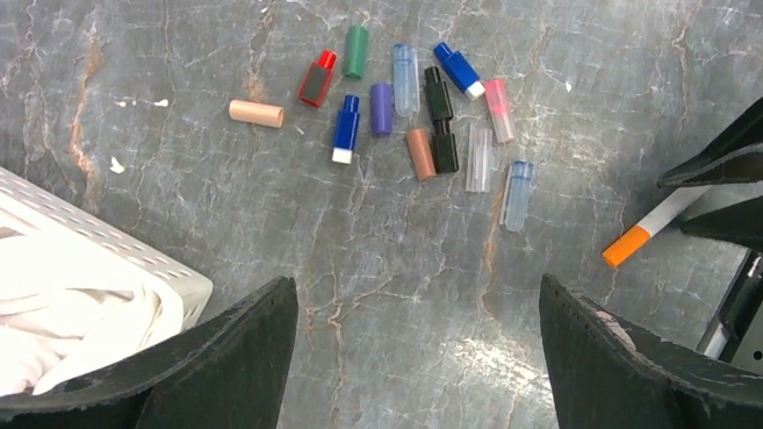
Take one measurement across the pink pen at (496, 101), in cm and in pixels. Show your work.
True span ~ 4.0 cm
Endpoints: (492, 79), (505, 142)
Span in pixels = sqrt((505 - 492)**2 + (142 - 79)**2) = 64 px
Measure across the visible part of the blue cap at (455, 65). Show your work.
True span ~ 4.1 cm
Endpoints: (439, 43), (479, 96)
Span in pixels = sqrt((479 - 439)**2 + (96 - 43)**2) = 66 px
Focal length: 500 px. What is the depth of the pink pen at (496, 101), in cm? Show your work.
Depth = focal length * true span / span in pixels = 500 * 4.0 / 64 = 31.2 cm
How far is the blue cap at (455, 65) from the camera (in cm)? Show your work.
Depth = focal length * true span / span in pixels = 500 * 4.1 / 66 = 31.1 cm
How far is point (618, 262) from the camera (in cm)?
32.1
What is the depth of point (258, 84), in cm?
31.2
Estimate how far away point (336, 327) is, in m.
0.314
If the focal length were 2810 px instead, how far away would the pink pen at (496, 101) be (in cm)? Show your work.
Depth = focal length * true span / span in pixels = 2810 * 4.0 / 64 = 175.6 cm
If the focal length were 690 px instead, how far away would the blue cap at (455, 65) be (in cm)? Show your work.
Depth = focal length * true span / span in pixels = 690 * 4.1 / 66 = 42.9 cm
